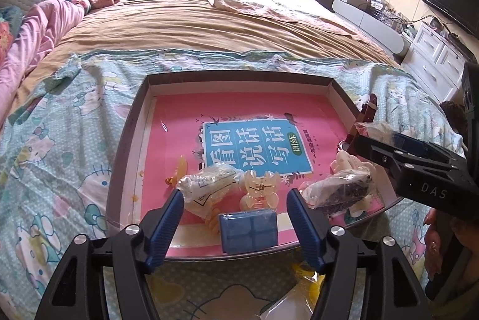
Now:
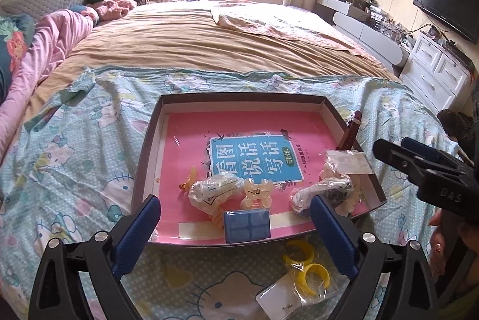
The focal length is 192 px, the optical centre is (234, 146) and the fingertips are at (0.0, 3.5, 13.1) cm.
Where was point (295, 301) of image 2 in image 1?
[306, 317]
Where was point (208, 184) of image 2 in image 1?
[199, 179]
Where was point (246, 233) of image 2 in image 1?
[248, 241]
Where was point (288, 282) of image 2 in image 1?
[298, 296]
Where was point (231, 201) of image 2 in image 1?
[228, 199]
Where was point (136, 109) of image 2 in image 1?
[120, 92]
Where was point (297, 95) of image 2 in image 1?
[302, 75]
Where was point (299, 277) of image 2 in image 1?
[312, 290]
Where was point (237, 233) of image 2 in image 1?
[236, 242]
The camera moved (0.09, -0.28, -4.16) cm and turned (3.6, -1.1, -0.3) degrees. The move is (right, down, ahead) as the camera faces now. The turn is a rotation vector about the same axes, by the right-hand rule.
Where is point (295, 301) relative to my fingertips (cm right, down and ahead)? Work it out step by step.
Same point in image 1: (306, 317)
Lens distortion: too large to triangulate
Depth by eye ≈ 13.3 cm
Right of the camera ≈ 6.0 cm
Down from the camera ≈ 15.1 cm
From the fingertips = (right, down, depth) - fingertips = (6.0, 15.1, 13.3) - (0.0, 3.5, 13.1) = (6.0, 11.6, 0.2) cm
Would the fingertips close on that exact spot? no
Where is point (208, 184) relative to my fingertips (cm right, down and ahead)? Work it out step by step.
Same point in image 1: (199, 179)
Lens distortion: small
With the camera's turn undone = (199, 179) rotated by (-3.6, 1.1, 0.3) degrees = (202, 191)
Parallax in y = 191 - 184 = 7 px, too small to triangulate
Depth by eye ≈ 18.3 cm
Right of the camera = (x - centre x) · depth / focal length = (208 - 234) · 18.3 / 192 = -2.5 cm
Down from the camera = (y - centre y) · depth / focal length = (184 - 146) · 18.3 / 192 = 3.6 cm
From the fingertips = (right, down, depth) - fingertips = (-2.5, 3.6, 18.3) - (0.0, 3.5, 13.1) = (-2.5, 0.1, 5.2) cm
Would the fingertips close on that exact spot? no
